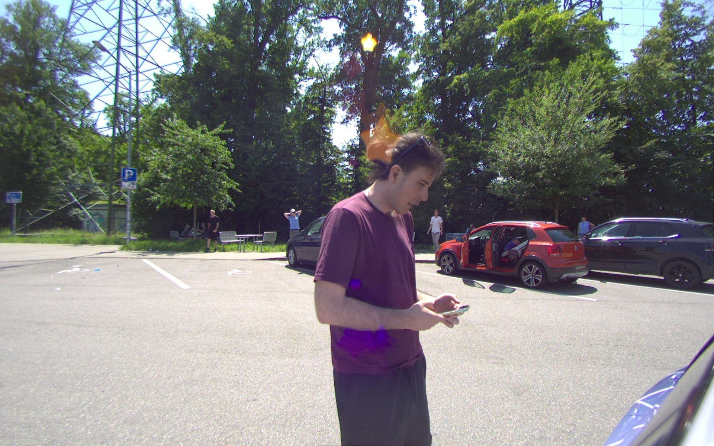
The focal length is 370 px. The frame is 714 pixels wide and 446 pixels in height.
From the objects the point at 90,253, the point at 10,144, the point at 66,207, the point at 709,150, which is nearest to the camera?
the point at 90,253

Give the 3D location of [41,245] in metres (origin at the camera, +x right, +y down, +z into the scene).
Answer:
(-15.49, 1.30, 18.39)

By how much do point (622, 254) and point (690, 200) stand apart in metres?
19.4

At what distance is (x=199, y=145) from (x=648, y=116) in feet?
78.5

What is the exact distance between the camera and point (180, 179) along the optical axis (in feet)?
55.3

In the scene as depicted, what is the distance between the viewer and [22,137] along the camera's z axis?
90.6 feet

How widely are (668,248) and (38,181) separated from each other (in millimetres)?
36037

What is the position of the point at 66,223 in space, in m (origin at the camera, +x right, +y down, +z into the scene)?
(-36.69, 0.54, 47.36)

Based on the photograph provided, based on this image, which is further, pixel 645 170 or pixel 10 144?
pixel 10 144

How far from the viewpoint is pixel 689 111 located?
78.8 ft

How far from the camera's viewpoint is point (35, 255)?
1416 centimetres

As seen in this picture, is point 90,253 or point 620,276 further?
point 90,253

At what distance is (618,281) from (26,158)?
36.0m

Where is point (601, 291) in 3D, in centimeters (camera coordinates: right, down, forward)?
(528, 149, 782)

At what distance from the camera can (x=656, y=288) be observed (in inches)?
325

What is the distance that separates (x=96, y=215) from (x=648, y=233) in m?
44.0

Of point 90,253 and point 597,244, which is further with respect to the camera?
point 90,253

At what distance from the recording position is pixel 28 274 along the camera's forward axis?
31.7 ft

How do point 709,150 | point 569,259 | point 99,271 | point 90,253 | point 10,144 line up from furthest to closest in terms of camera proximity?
1. point 10,144
2. point 709,150
3. point 90,253
4. point 99,271
5. point 569,259

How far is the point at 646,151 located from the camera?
69.2 ft

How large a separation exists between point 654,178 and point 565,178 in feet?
22.9

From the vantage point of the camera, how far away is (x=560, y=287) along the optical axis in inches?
321

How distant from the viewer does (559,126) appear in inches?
668
